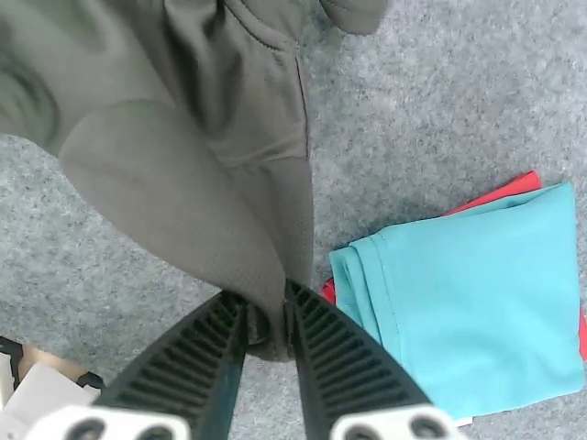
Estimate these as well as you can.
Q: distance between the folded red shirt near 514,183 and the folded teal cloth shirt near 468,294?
3.4 in
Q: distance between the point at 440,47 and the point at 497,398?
9.1 in
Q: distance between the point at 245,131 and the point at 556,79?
8.6 in
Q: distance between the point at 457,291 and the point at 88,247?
8.9 in
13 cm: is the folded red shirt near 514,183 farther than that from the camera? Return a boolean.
True
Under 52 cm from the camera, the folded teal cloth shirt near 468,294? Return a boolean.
True
